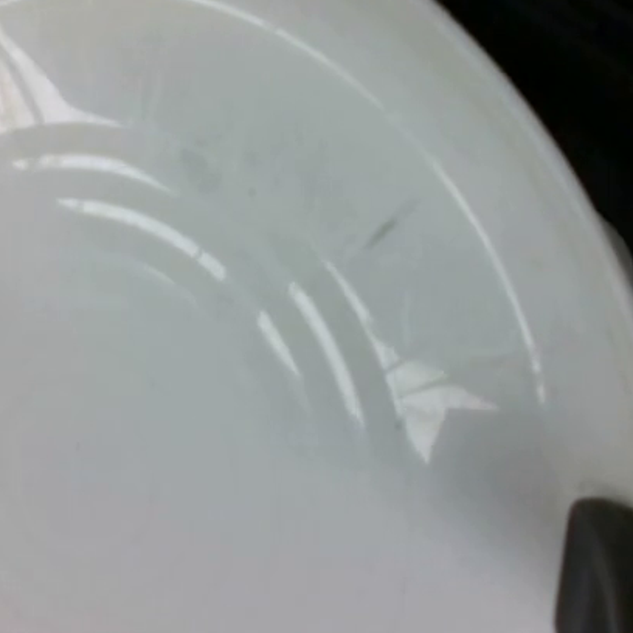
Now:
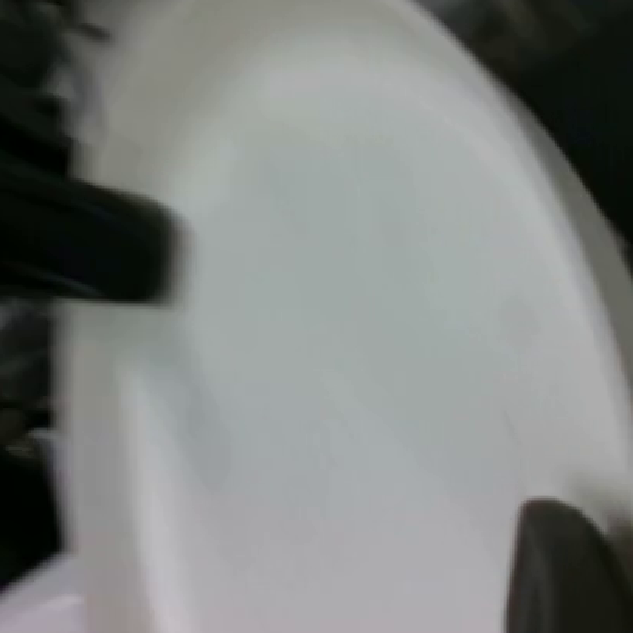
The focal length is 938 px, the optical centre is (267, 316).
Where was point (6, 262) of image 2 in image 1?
out of view
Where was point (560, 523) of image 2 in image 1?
on the gripper
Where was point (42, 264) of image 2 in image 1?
out of view
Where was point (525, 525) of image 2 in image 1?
on the gripper
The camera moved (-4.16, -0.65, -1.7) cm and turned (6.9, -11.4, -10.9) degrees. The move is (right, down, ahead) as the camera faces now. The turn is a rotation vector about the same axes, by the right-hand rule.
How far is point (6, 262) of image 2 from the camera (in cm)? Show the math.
Match in image 1: out of view, so can't triangulate
Estimated depth ≈ 21.8 cm
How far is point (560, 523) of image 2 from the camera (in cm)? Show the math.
Match in image 1: it moves with the camera, so can't triangulate
Estimated depth ≈ 10.7 cm
